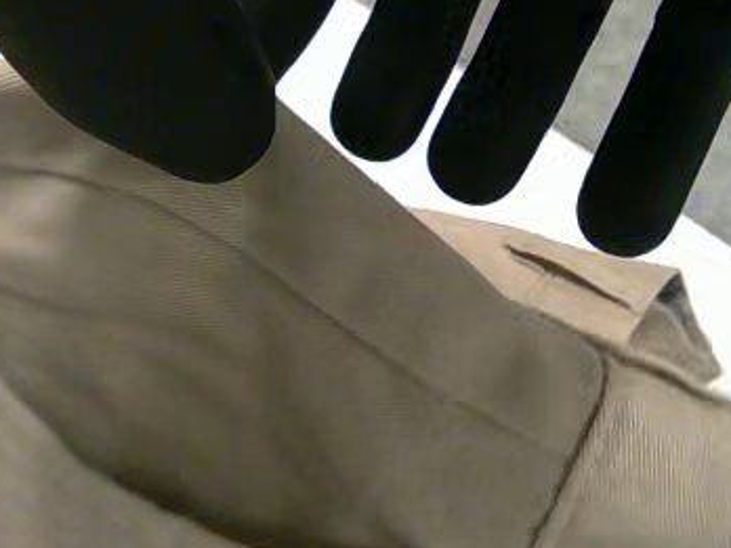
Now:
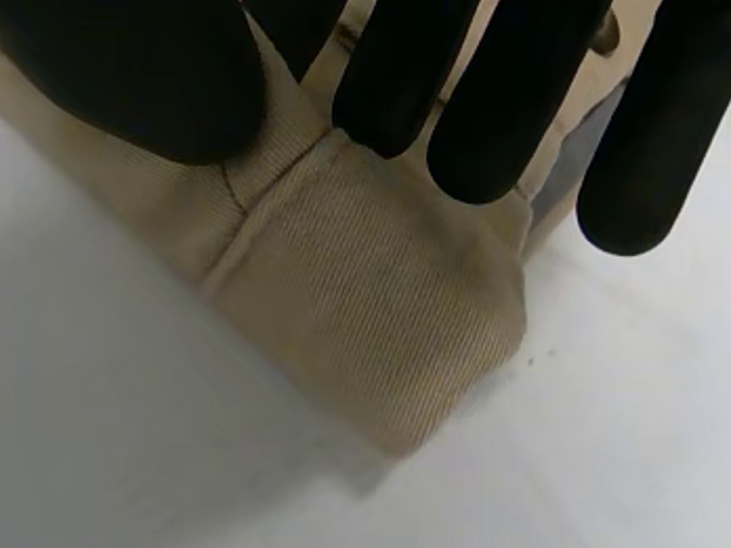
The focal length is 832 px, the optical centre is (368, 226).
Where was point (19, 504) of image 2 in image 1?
out of view
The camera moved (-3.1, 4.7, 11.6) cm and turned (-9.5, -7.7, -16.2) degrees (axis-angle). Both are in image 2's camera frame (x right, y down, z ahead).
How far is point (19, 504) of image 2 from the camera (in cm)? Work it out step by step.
In image 1: out of view, so can't triangulate
Estimated depth ≈ 12.5 cm
